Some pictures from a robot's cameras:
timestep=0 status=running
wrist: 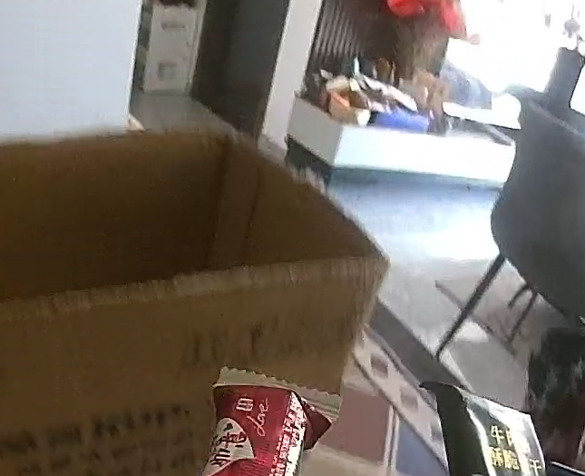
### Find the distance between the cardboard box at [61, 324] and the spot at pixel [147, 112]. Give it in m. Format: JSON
{"answer_m": 3.22}

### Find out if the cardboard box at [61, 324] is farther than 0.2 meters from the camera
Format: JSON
{"answer": false}

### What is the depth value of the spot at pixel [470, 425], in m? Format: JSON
{"answer_m": 0.17}

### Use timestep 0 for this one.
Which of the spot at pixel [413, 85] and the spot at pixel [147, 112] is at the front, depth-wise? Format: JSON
{"answer": "spot at pixel [413, 85]"}

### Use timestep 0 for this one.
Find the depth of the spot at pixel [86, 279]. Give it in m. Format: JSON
{"answer_m": 0.32}

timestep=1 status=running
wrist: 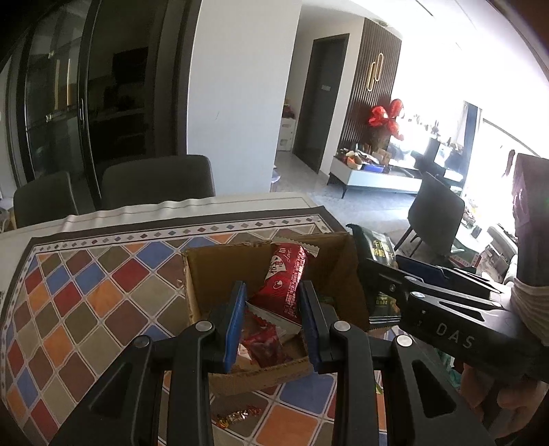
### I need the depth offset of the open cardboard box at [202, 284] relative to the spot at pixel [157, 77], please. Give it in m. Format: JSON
{"answer_m": -0.66}

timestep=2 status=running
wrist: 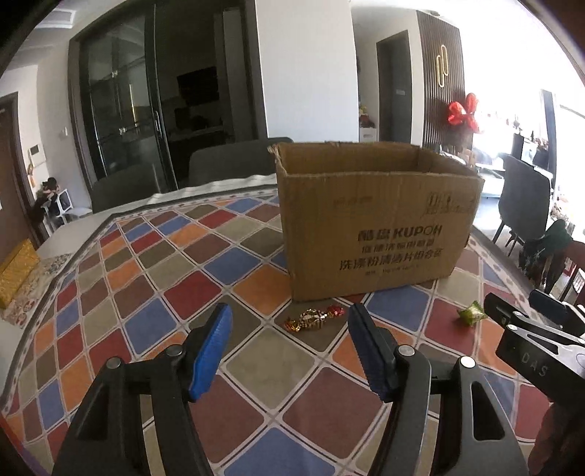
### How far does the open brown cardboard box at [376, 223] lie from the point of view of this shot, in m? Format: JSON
{"answer_m": 0.20}

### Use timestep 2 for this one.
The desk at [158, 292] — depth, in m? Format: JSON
{"answer_m": 0.28}

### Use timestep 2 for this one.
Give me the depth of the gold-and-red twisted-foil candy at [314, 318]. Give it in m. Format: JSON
{"answer_m": 0.22}

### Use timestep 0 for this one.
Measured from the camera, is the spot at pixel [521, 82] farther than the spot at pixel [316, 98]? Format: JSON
{"answer": true}

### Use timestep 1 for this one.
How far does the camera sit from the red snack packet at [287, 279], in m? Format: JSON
{"answer_m": 0.12}

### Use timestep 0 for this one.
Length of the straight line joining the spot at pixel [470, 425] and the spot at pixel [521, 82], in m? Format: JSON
{"answer_m": 3.69}

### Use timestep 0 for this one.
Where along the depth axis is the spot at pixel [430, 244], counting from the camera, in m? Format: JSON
{"answer_m": 2.47}

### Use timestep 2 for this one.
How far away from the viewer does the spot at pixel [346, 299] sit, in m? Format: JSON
{"answer_m": 0.26}

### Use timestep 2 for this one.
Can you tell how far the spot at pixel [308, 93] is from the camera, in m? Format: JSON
{"answer_m": 1.13}

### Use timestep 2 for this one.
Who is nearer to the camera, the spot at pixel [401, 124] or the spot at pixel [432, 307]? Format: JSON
{"answer": "spot at pixel [432, 307]"}

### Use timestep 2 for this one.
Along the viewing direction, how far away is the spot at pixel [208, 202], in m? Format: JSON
{"answer_m": 0.54}

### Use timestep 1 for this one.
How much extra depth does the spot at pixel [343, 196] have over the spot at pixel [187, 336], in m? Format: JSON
{"answer_m": 2.28}

